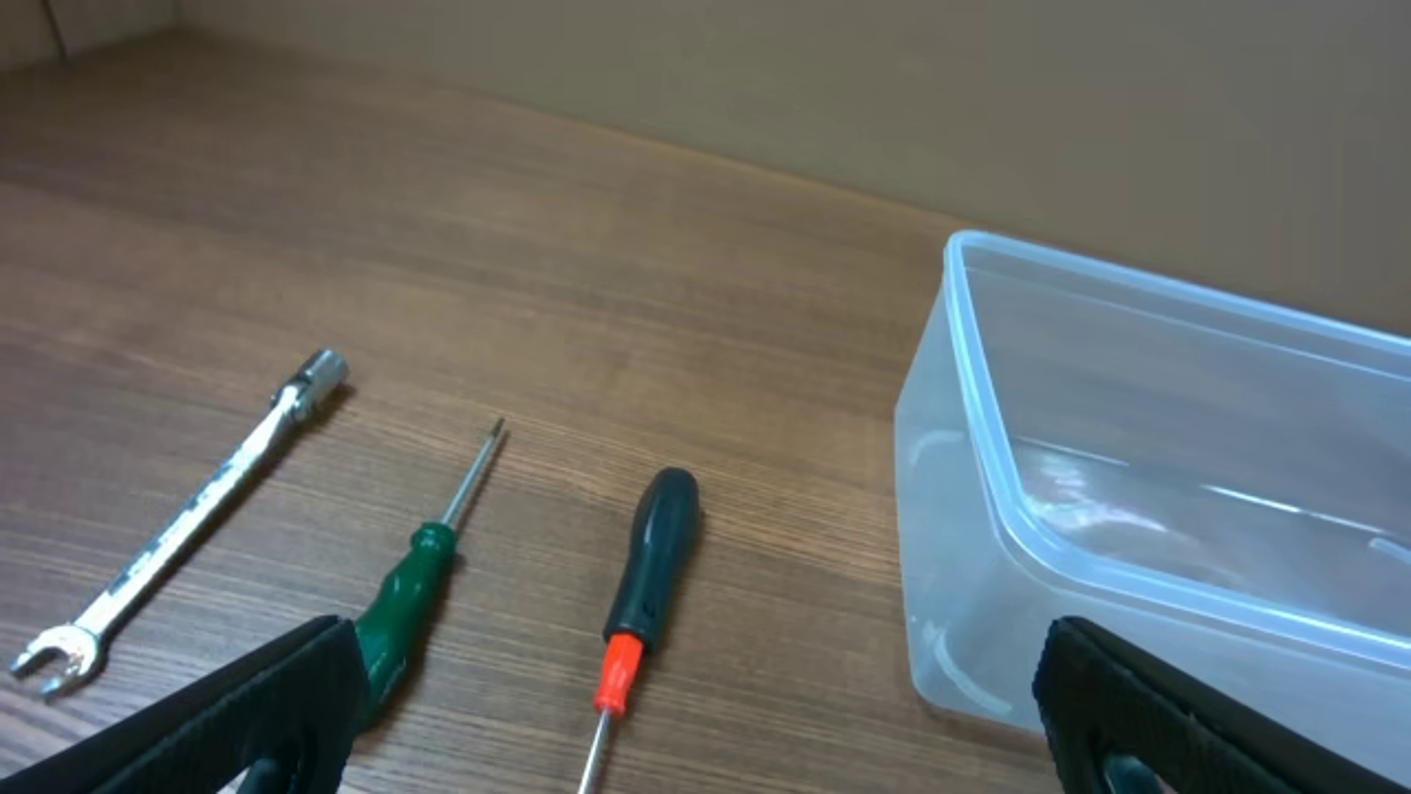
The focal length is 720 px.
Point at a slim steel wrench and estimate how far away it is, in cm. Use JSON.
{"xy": [76, 640], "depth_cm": 20.5}
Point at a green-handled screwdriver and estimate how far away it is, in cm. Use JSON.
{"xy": [393, 625], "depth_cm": 21.9}
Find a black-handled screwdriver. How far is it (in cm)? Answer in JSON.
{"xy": [669, 508], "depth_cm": 26.9}
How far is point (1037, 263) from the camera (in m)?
0.324
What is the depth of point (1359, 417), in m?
0.337
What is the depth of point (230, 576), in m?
0.233
